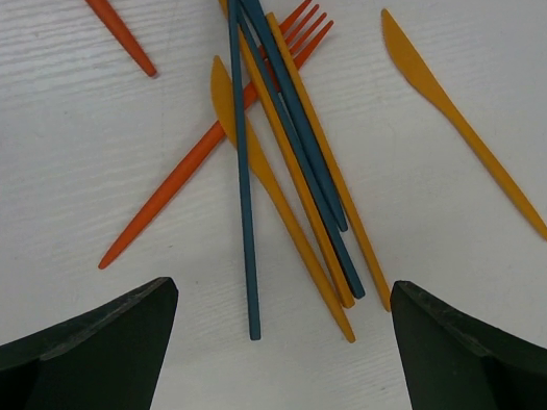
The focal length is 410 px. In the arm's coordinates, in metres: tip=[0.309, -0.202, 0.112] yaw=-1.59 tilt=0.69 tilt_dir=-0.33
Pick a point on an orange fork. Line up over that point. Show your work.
Orange fork: pixel (188, 167)
Spot straight below the gripper: (250, 237)
Offset right in the picture: about -0.033 m
Offset up in the picture: about 0.039 m
Picture right, in the arm's axes = (cos(yaw), sin(yaw)) = (cos(-1.59), sin(-1.59)) = (-0.019, -1.000)
Picture up, in the arm's axes = (-sin(yaw), cos(yaw)) = (1.000, -0.019)
Move = offset right * picture right + offset up * picture up = -0.033 * (-0.019, -1.000) + 0.039 * (1.000, -0.019) = (0.040, 0.032) m
Target = tip + move = (0.309, -0.202) + (0.040, 0.032) = (0.349, -0.170) m
Length of the move = sqrt(0.040^2 + 0.032^2) = 0.051 m
Lined up before the move (within 0.02 m)? 0.051 >= 0.02, so no
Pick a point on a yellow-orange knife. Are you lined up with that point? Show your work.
Yellow-orange knife: pixel (409, 62)
Spot straight below the gripper: (250, 237)
Offset right in the picture: about 0.090 m
Offset up in the picture: about 0.097 m
Picture right, in the arm's axes = (cos(yaw), sin(yaw)) = (cos(-1.59), sin(-1.59)) = (-0.019, -1.000)
Picture up, in the arm's axes = (-sin(yaw), cos(yaw)) = (1.000, -0.019)
Move = offset right * picture right + offset up * picture up = 0.090 * (-0.019, -1.000) + 0.097 * (1.000, -0.019) = (0.095, -0.092) m
Target = tip + move = (0.309, -0.202) + (0.095, -0.092) = (0.404, -0.294) m
Length of the move = sqrt(0.095^2 + (-0.092)^2) = 0.132 m
Lined up (within 0.02 m)? 0.132 >= 0.02, so no
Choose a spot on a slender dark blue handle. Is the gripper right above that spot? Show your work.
Slender dark blue handle: pixel (233, 6)
Spot straight below the gripper: (250, 237)
Offset right in the picture: about -0.007 m
Offset up in the picture: about 0.116 m
Picture right, in the arm's axes = (cos(yaw), sin(yaw)) = (cos(-1.59), sin(-1.59)) = (-0.019, -1.000)
Picture up, in the arm's axes = (-sin(yaw), cos(yaw)) = (1.000, -0.019)
Move = offset right * picture right + offset up * picture up = -0.007 * (-0.019, -1.000) + 0.116 * (1.000, -0.019) = (0.116, 0.005) m
Target = tip + move = (0.309, -0.202) + (0.116, 0.005) = (0.425, -0.197) m
Length of the move = sqrt(0.116^2 + 0.005^2) = 0.116 m
Lined up (within 0.02 m)? 0.116 >= 0.02, so no
